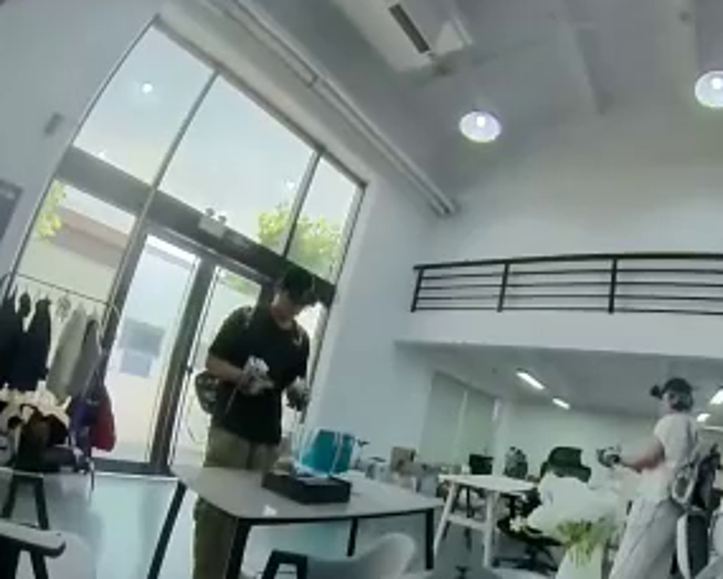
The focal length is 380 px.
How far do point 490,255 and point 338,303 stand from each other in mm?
2169

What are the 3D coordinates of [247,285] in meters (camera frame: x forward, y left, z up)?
(4.477, 1.293, 0.062)

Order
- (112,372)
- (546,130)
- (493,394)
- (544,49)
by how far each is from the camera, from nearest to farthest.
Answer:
(112,372), (544,49), (546,130), (493,394)

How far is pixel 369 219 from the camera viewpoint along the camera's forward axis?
5.343 metres

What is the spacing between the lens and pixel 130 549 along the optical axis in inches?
83.92

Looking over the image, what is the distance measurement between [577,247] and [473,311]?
1566 mm

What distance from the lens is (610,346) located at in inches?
138.02

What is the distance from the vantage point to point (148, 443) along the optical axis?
3.545 metres

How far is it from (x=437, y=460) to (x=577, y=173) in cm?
503.1

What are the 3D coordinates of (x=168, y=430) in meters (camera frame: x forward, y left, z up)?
(3.697, 2.022, -1.340)

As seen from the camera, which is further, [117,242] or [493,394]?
[493,394]

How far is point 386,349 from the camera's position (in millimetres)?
5392

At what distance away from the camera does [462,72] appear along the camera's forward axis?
4.836m

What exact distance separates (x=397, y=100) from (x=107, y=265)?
13.572 ft

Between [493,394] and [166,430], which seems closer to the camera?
[166,430]

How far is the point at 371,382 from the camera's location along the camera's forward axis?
5.132 meters

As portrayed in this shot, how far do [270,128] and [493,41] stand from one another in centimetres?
284.6

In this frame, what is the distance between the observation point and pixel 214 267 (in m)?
4.238

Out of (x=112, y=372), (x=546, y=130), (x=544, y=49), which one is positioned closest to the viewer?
(x=112, y=372)

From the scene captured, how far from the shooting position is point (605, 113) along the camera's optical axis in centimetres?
473.7

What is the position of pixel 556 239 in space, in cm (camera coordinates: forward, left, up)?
(456.4, -245.1, 72.0)

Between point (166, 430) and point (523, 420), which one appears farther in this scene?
point (523, 420)

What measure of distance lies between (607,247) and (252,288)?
13.775 feet
